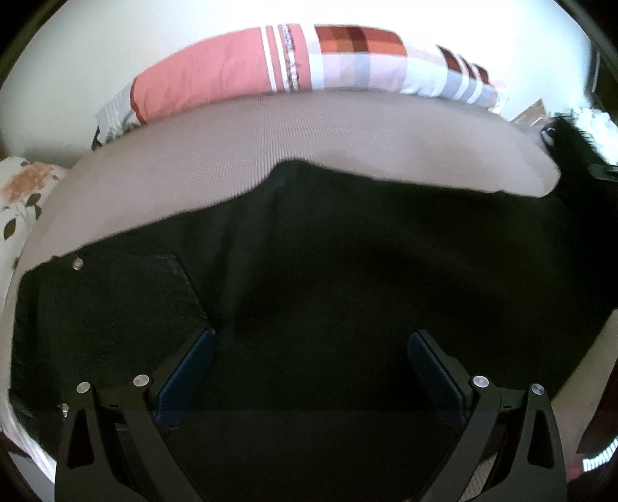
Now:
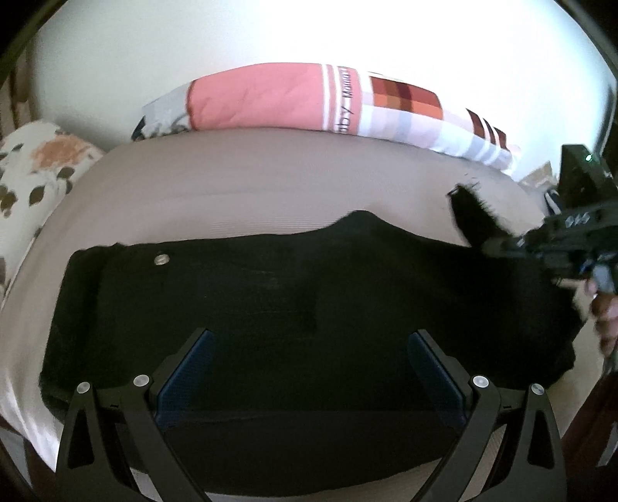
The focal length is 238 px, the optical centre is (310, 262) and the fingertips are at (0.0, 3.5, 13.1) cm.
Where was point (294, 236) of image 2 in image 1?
[223, 208]
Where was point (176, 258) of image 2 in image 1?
[93, 259]
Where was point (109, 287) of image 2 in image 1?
[46, 301]
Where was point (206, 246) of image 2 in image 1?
[118, 240]
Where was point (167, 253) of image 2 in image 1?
[82, 257]
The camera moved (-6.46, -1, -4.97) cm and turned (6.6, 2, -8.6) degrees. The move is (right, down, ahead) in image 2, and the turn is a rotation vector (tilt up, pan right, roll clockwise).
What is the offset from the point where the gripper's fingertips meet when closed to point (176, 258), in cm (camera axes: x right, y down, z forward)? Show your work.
Same point in image 1: (93, 259)
Lens distortion: too large to triangulate
Estimated depth ≈ 17.2 cm
Right of the camera ≈ -10.9 cm
Down from the camera ≈ -0.3 cm
From the fingertips = (right, down, depth) - fingertips = (-10.9, -0.3, 17.2) - (0.0, 3.5, 13.1) = (-10.9, -3.8, 4.1) cm
Is that point where the fingertips would close? no
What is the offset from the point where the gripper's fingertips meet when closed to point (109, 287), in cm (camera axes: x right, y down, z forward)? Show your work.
Same point in image 1: (46, 301)
Lens distortion: too large to triangulate
Estimated depth ≈ 14.0 cm
Right of the camera ≈ -16.1 cm
Down from the camera ≈ 2.0 cm
From the fingertips = (right, down, depth) - fingertips = (-16.1, 2.0, 14.0) - (0.0, 3.5, 13.1) = (-16.1, -1.5, 0.9) cm
Is that point where the fingertips would close? no
